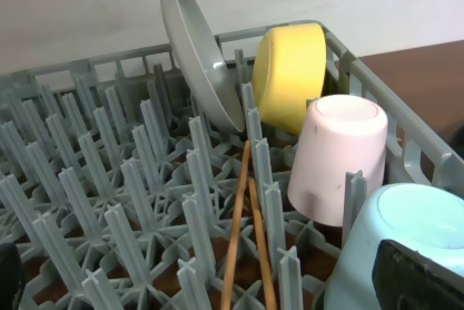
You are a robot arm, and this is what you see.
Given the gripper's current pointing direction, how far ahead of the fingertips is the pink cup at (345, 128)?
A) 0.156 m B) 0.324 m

A)

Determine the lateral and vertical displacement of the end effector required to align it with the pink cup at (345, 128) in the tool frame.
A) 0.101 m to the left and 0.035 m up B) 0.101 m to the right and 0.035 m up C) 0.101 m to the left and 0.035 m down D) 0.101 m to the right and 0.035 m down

D)

